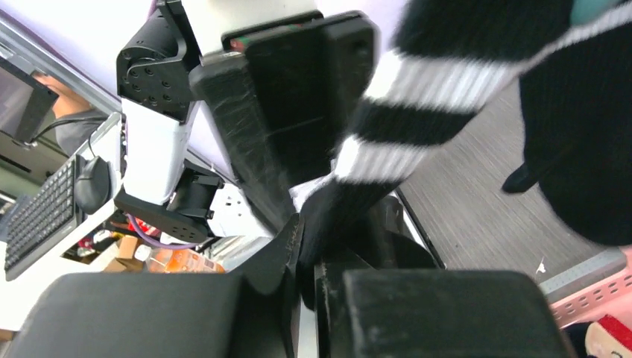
[request] Out of point <203, 231> and point <195, 256>, which is closer in?
[reply] point <203, 231>
[request] Find the distance between point <355, 44> and the camera. Spell it out.
[reply] fourteen centimetres
[request] Please compare point <524, 210> and point <581, 304> and say which is nearer to the camera.
[reply] point <581, 304>
[request] What's the range from the camera to point <168, 164>? Spell it out.
[reply] thirty-five centimetres
[request] the depth at point <495, 330>? Spell it out.
[reply] three centimetres
